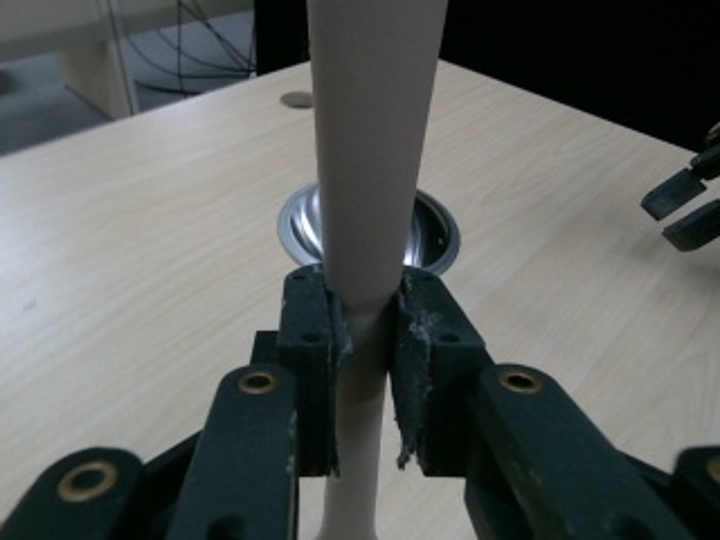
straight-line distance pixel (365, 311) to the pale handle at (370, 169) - 3.2 cm
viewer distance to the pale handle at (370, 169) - 7.3 cm
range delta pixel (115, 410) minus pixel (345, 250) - 17.2 cm
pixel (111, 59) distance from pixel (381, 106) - 179.7 cm
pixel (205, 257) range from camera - 35.1 cm
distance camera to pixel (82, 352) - 28.0 cm
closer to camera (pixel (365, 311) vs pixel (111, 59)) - pixel (365, 311)
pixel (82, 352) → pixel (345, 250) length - 26.1 cm
